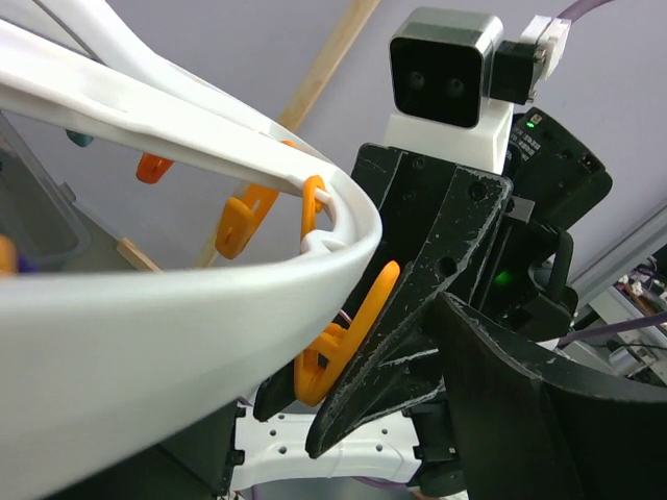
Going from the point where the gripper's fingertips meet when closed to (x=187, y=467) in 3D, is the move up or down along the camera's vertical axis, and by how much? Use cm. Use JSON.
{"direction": "down", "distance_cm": 2.9}

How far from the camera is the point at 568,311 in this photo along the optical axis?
0.896 ft

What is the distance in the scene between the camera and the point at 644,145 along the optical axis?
0.494 metres

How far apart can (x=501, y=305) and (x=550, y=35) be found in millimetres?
166

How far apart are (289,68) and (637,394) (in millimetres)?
542

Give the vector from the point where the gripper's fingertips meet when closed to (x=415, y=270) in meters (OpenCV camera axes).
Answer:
(0.029, -0.012, 0.008)

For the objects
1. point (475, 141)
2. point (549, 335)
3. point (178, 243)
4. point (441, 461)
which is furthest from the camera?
point (178, 243)

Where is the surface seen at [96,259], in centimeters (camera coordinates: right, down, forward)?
(-37.1, 1.4, 61.8)

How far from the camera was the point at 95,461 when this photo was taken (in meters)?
0.059

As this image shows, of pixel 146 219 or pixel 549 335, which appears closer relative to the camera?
pixel 549 335

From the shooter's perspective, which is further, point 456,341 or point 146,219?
point 146,219

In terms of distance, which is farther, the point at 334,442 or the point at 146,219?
the point at 146,219

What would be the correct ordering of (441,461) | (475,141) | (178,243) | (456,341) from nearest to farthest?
(456,341), (475,141), (441,461), (178,243)

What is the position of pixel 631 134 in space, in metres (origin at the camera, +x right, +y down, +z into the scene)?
(0.358, -0.142, 0.493)

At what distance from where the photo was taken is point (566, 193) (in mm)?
231

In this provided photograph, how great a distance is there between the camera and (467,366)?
109 millimetres

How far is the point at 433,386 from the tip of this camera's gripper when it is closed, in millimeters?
69

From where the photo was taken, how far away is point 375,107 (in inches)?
20.87

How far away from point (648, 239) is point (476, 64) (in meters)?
0.505

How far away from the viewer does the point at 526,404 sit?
0.242ft

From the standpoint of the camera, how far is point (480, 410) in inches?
3.89

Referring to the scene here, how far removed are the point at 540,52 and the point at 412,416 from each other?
405 millimetres

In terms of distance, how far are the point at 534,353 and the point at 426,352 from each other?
88mm

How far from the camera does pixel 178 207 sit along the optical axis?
639 mm

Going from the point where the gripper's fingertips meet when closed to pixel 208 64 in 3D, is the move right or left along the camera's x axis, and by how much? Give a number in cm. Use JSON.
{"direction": "left", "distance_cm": 17.7}

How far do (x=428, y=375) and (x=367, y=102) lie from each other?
16.82 inches

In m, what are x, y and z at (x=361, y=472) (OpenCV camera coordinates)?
(0.023, 0.231, 0.422)
